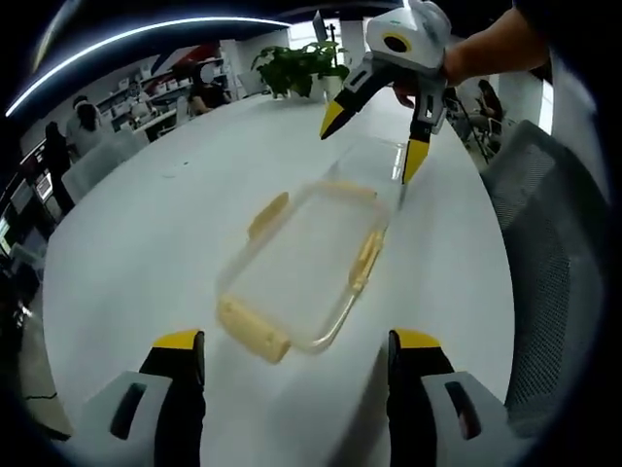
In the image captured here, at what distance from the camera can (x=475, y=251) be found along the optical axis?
0.557ft

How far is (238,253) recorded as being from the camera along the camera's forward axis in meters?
0.198

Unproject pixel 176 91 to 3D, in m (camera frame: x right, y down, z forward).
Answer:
(-2.905, -3.253, 3.092)

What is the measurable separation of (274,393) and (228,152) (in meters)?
0.424

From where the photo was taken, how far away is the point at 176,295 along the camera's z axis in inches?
6.59

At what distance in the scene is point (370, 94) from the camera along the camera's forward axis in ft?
0.633

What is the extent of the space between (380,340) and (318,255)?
0.306 feet

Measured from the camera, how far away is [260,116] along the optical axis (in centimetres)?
60.5

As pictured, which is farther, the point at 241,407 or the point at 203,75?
the point at 203,75

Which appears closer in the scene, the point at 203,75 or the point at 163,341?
the point at 163,341

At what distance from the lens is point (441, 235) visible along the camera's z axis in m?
0.191

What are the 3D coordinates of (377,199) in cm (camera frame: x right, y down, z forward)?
(8.8, -4.4, 23.8)

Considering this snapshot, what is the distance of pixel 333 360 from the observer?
12.4 centimetres

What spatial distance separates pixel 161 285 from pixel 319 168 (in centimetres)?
26.2

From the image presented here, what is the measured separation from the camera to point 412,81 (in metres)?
0.166

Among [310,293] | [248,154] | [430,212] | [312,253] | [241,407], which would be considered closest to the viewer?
[241,407]

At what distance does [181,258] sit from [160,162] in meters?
0.421
